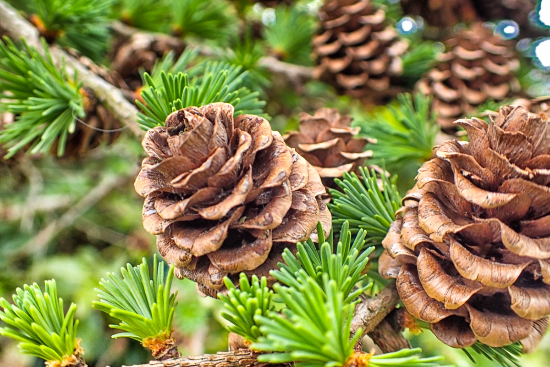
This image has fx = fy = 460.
How wide does the pine cone at (225,195) measure in cm? Reply in plain English. Best guess: 2.5 cm.
